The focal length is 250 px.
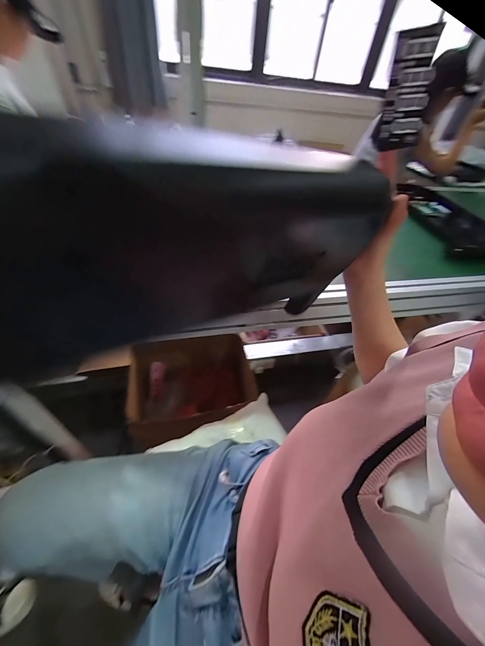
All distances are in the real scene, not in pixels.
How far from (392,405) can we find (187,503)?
351mm

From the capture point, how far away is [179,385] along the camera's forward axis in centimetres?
101.0

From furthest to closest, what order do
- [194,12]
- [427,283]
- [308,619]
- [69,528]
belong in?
[194,12] → [427,283] → [69,528] → [308,619]

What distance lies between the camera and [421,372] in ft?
0.787

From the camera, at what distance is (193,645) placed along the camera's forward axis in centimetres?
30.4

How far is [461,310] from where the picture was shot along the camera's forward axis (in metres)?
0.641

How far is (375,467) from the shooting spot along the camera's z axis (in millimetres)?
190

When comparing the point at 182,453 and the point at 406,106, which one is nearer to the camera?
the point at 406,106

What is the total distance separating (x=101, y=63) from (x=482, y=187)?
8.296 feet

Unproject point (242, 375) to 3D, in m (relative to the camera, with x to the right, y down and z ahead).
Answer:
(-0.001, 0.220, 1.067)

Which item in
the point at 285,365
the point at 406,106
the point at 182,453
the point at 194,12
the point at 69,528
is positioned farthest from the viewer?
the point at 285,365

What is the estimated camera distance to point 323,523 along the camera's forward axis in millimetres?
197

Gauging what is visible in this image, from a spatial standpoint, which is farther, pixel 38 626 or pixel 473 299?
pixel 38 626

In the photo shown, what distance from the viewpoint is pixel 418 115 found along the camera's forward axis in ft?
0.881

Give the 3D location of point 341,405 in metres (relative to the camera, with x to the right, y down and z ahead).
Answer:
(0.109, 0.091, 0.281)

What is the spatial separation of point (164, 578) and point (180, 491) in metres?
0.106

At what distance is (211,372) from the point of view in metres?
1.039

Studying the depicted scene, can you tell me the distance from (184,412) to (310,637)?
0.913m

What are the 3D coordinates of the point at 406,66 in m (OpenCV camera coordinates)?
(0.159, -0.249, 0.247)

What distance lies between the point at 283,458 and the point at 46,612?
38.16 inches

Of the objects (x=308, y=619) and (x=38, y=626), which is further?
(x=38, y=626)

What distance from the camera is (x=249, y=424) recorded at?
1.996ft

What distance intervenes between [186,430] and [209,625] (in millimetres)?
503
